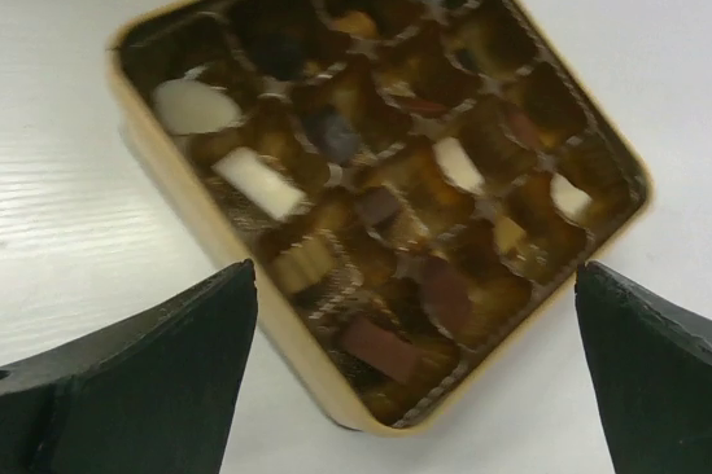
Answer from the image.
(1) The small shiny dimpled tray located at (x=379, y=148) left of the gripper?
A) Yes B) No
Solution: A)
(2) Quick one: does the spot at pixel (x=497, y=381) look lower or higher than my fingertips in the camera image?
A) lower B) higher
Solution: A)
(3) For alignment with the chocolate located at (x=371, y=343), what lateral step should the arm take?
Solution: 1.7 centimetres to the left
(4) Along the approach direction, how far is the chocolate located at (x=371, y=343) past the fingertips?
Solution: 1.4 centimetres
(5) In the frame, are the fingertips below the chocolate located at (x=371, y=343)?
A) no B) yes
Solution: A)
